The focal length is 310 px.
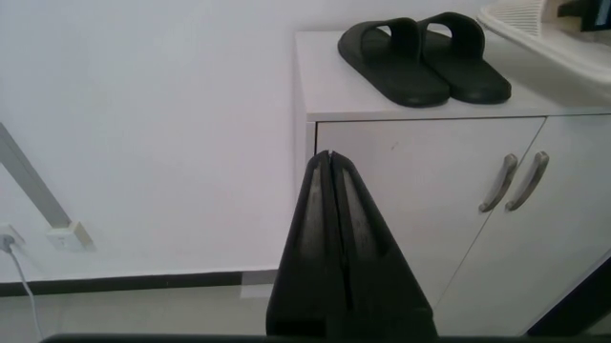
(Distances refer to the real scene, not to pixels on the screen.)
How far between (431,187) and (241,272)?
0.529 meters

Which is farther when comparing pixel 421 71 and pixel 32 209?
pixel 32 209

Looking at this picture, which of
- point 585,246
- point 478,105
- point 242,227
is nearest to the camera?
point 478,105

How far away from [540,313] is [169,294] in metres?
0.724

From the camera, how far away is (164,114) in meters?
0.454

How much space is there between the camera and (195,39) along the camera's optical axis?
397mm

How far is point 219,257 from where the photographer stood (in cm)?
66.5

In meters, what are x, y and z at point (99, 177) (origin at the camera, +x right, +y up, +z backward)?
(-0.335, -0.005, -0.510)

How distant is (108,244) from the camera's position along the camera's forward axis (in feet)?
2.007

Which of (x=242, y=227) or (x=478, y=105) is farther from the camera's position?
(x=242, y=227)

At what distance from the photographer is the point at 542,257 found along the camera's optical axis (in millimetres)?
392

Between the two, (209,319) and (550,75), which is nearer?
(550,75)

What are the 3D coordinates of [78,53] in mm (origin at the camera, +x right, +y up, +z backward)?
(-286, 154, -393)

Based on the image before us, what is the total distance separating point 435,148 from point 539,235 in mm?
221

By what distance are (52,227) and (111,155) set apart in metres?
0.205

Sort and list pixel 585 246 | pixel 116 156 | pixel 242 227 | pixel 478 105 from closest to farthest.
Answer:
pixel 478 105, pixel 585 246, pixel 116 156, pixel 242 227

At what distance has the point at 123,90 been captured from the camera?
42.7 cm

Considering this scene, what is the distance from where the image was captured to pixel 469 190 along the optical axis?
0.297 metres

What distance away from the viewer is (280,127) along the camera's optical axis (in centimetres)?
47.4

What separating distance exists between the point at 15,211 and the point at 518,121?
0.747m

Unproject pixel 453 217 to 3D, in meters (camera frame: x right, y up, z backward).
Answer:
(0.158, -0.045, -0.322)

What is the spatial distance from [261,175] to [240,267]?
0.882 ft

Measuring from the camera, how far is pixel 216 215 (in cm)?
58.3
